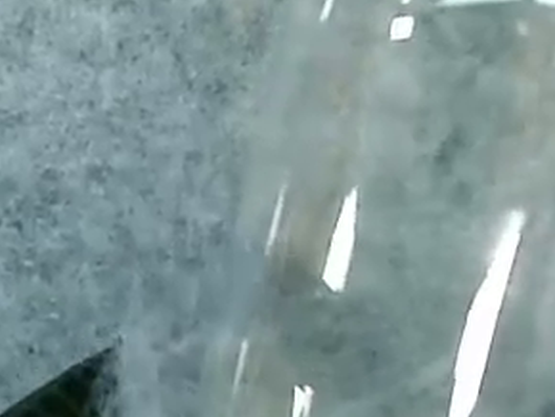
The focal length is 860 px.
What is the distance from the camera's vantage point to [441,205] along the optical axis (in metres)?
0.120

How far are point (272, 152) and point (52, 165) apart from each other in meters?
0.031

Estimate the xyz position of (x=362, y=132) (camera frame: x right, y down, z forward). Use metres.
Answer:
(0.011, -0.010, 0.119)

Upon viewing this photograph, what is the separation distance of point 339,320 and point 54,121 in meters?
0.049

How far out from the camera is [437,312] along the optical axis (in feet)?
0.398

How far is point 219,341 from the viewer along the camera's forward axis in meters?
0.122

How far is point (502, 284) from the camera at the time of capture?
12.1cm

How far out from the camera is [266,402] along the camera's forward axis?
0.123m

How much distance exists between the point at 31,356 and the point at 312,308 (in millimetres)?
41

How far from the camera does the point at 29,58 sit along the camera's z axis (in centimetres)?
11.8

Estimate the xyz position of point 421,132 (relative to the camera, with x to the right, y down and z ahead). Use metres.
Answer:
(0.019, -0.010, 0.119)

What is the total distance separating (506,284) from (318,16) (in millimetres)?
44

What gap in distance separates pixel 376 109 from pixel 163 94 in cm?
2.9

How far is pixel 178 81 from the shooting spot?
0.118 m

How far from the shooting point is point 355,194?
12.0 centimetres

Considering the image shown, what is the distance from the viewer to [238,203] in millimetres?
120

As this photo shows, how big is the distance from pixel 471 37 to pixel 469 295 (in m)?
0.034

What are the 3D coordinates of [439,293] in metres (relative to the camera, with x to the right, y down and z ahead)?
(0.022, 0.012, 0.121)
